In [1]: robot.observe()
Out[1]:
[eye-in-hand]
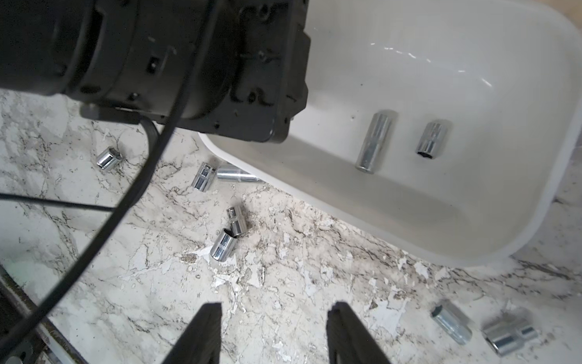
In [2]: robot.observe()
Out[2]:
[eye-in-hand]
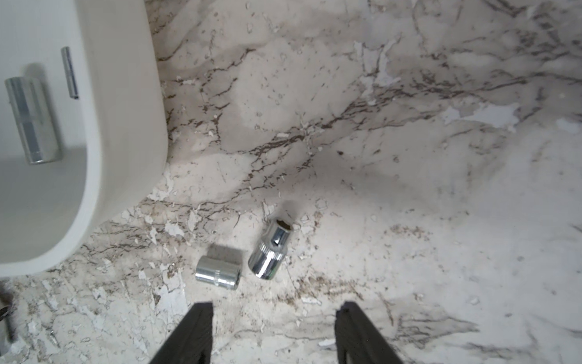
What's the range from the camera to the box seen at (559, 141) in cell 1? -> 16.4 cm
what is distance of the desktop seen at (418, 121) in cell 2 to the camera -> 13.5 cm
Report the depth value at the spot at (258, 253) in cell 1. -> 25.3 cm
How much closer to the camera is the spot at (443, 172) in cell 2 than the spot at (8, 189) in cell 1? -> 18.2 cm
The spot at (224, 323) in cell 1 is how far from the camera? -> 25.3 cm
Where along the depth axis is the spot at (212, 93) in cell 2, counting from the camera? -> 14.1 cm
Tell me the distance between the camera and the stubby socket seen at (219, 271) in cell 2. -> 14.9 cm
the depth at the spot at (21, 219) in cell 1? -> 31.2 cm
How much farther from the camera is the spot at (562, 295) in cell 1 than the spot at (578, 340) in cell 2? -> 6.5 cm
